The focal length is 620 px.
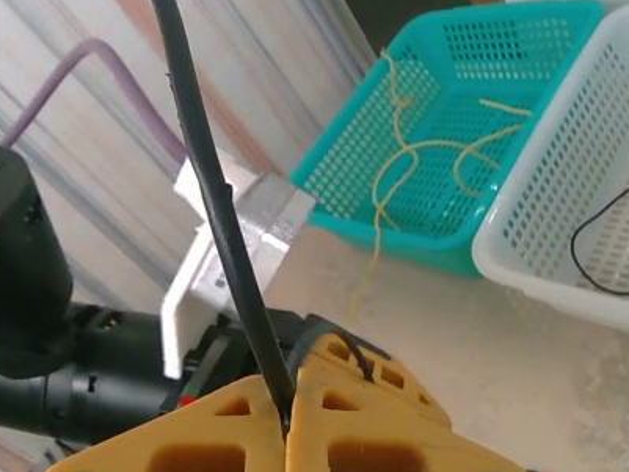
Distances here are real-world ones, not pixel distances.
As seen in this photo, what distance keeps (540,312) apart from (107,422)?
44.4 cm

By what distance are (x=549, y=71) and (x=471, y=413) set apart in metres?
0.426

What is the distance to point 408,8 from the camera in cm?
280.0

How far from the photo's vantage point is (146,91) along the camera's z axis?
797mm

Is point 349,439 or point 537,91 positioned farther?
point 537,91

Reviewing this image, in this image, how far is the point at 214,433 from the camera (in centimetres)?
7.5

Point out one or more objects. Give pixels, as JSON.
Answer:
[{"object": "black cable", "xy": [176, 74]}]

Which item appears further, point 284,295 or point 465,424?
point 284,295

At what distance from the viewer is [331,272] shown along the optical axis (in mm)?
754

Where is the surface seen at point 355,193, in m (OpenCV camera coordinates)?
(0.051, -0.054, 0.778)

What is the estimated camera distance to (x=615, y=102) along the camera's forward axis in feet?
2.040

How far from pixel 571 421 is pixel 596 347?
0.067m

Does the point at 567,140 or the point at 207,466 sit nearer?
the point at 207,466

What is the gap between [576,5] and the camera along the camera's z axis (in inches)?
25.98

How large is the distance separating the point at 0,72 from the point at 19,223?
568mm

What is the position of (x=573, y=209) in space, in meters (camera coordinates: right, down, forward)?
(0.242, -0.026, 0.589)

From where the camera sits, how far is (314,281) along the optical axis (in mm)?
759

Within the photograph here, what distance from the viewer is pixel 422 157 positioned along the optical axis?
31.16 inches
